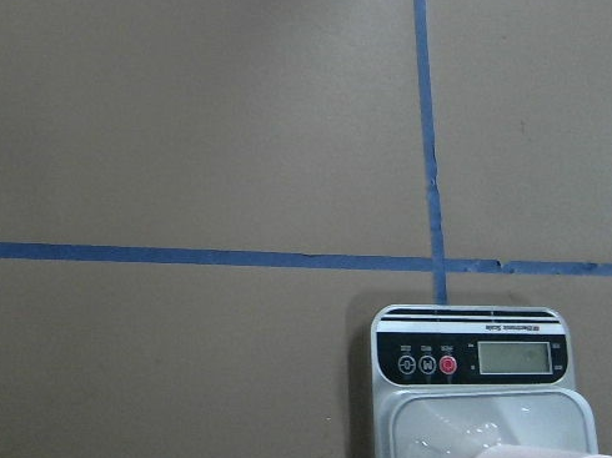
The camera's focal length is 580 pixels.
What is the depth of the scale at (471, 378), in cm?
39.3
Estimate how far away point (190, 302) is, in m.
0.38
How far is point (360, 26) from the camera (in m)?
0.45
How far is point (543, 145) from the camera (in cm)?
45.9
